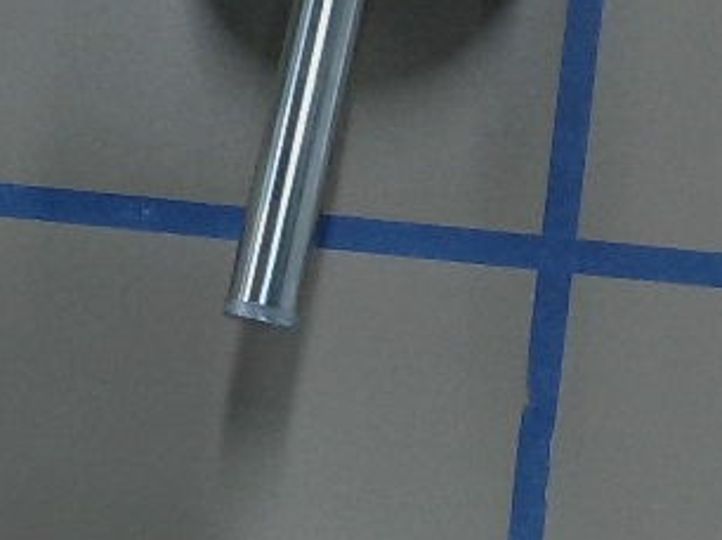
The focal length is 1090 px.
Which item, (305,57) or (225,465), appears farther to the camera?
(225,465)

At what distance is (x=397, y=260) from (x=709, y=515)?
11.3cm

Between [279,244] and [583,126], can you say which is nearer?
[279,244]

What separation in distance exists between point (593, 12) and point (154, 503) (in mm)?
188

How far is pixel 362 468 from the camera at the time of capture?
0.314 m

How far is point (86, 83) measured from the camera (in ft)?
1.024

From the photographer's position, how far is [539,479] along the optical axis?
317 mm

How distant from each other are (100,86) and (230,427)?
0.106 meters

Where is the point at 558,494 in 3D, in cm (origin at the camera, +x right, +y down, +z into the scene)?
(5.6, 6.4, 31.7)

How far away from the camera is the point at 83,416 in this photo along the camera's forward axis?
30.9cm

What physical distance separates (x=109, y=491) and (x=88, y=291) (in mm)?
59

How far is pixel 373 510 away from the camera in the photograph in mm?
313

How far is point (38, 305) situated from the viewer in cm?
30.9

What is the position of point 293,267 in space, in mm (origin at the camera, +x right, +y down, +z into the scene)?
(-16, -1, 261)

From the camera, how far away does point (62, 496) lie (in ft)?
1.009

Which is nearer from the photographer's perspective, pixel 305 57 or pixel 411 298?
pixel 305 57

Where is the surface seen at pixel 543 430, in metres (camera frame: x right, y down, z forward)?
(0.051, 0.046, 0.317)

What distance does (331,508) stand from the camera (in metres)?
0.313

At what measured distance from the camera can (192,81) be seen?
1.031 feet

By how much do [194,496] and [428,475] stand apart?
2.65 inches

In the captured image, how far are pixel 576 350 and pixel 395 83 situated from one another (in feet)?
0.301
